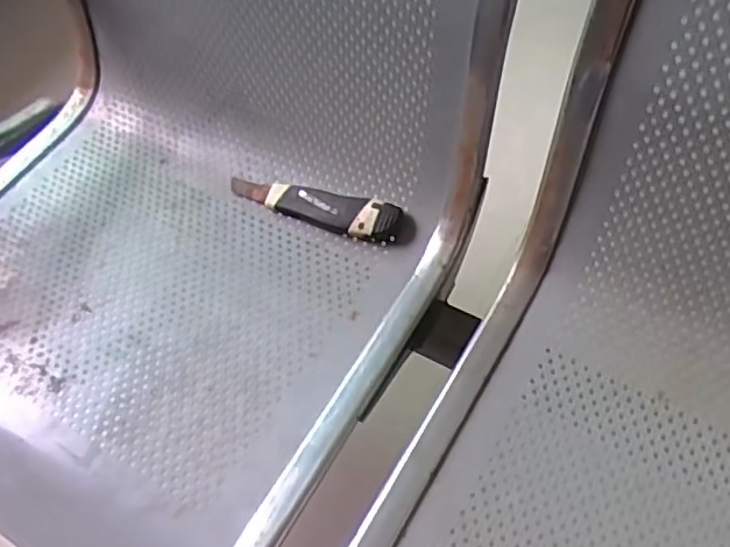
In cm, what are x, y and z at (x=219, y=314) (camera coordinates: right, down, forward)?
(-13.8, 3.9, 64.7)

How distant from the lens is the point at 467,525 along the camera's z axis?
1.701ft

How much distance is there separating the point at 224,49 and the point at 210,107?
0.073m

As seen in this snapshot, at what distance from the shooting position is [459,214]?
63.8 cm

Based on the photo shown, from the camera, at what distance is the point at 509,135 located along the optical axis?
661mm

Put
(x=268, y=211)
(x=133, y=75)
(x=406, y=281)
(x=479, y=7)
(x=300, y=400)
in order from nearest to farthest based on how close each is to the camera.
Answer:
(x=479, y=7)
(x=300, y=400)
(x=406, y=281)
(x=268, y=211)
(x=133, y=75)

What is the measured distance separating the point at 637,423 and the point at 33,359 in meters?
0.541

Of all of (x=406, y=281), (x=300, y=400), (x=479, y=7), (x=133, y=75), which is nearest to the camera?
(x=479, y=7)

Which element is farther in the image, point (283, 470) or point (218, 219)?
point (218, 219)

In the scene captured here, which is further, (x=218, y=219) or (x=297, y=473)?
(x=218, y=219)

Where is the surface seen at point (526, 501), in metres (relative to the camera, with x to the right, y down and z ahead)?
(0.125, 0.176, 0.526)

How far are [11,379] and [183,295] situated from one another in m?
0.170

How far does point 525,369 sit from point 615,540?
0.487 ft

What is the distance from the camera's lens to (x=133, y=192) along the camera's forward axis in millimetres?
758

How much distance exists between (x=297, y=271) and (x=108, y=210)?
23.7 cm

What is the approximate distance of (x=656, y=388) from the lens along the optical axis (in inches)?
22.19

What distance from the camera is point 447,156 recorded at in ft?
2.003

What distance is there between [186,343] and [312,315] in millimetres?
118

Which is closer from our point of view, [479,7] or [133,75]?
[479,7]

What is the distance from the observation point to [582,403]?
0.564 m

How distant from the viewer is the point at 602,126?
20.36 inches

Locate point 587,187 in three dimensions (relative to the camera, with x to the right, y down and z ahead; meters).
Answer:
(0.182, -0.070, 0.558)

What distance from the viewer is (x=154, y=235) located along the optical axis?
0.712m
